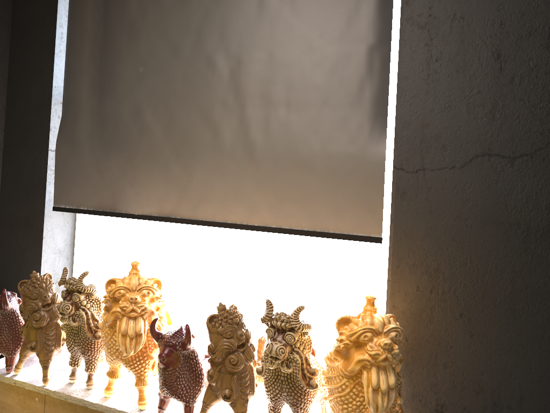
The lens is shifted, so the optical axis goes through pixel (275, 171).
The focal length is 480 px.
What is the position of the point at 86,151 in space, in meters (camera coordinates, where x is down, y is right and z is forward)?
(-0.13, -1.21, 3.06)

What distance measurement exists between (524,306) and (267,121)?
1494 millimetres

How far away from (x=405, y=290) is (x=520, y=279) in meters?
0.45

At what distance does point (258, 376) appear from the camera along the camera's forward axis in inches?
83.7

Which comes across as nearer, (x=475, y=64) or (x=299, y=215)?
(x=475, y=64)

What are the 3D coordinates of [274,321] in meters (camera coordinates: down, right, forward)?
(0.58, 0.00, 1.84)

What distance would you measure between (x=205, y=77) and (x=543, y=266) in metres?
1.94

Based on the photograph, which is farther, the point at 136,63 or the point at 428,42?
the point at 136,63

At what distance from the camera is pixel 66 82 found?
3.18 m

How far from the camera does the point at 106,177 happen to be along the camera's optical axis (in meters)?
3.02

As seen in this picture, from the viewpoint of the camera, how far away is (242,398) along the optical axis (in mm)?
1915

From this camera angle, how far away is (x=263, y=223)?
2584mm

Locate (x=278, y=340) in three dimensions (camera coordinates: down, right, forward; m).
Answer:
(0.64, 0.01, 1.82)

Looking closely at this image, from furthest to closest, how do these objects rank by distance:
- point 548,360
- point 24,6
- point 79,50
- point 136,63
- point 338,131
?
point 24,6 > point 79,50 > point 136,63 > point 338,131 > point 548,360

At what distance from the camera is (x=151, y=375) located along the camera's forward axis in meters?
2.49

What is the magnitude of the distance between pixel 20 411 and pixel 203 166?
154 cm

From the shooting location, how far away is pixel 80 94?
3.11 metres

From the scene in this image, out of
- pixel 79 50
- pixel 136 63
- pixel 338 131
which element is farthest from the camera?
pixel 79 50

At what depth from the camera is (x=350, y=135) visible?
2.41m

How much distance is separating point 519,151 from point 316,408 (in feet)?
4.81

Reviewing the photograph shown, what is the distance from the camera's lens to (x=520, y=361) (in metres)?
1.90

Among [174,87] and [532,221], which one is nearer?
[532,221]

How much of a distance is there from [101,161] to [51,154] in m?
0.45
